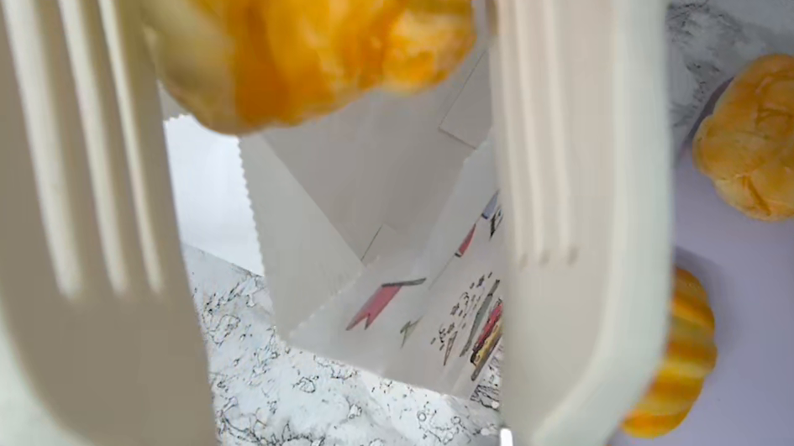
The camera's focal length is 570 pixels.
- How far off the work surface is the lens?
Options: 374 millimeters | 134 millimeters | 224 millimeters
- 374 millimeters
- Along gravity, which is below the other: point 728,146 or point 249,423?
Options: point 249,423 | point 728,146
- point 249,423
